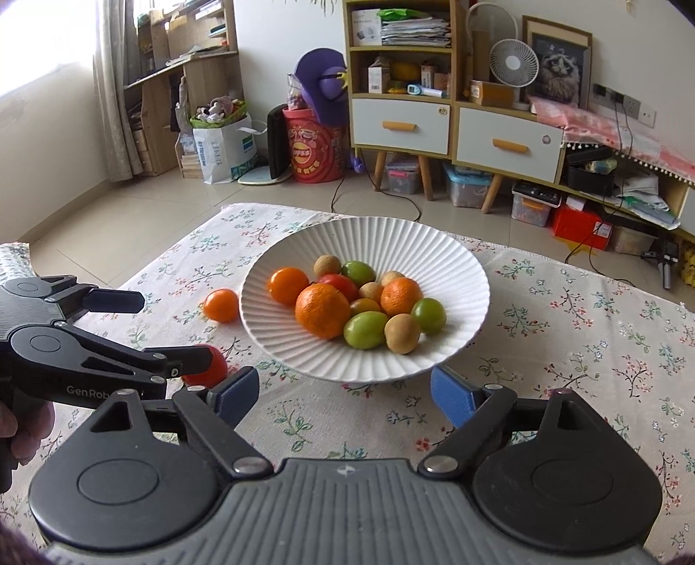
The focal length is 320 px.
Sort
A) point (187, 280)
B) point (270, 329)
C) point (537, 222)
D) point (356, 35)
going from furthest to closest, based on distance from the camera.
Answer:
point (537, 222) > point (356, 35) > point (187, 280) > point (270, 329)

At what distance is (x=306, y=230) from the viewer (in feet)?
1.114

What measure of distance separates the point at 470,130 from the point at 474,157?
10.2 cm

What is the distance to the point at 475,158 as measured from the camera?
0.981m

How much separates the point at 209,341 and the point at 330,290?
0.134 metres

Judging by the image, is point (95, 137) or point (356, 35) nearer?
point (356, 35)

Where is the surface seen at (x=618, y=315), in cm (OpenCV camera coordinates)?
(31.0, 2.3, 26.8)

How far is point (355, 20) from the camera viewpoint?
2.777 feet

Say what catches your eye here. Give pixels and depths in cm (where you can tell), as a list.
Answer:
- red tomato (216, 367)
- orange tomato (221, 305): 29.2 cm
- bowl (369, 243): 34.0 cm

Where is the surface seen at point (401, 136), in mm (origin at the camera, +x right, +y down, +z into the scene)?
(204, -571, 1052)

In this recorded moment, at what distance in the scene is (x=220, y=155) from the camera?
1417 mm

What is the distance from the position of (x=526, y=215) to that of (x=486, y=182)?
198 mm

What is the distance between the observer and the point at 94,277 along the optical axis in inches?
38.61

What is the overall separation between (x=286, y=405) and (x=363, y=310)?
0.312 ft

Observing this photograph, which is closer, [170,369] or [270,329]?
[170,369]

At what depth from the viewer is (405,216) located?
1.123 m

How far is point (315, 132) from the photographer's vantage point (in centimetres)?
123.4

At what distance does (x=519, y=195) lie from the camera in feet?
3.333
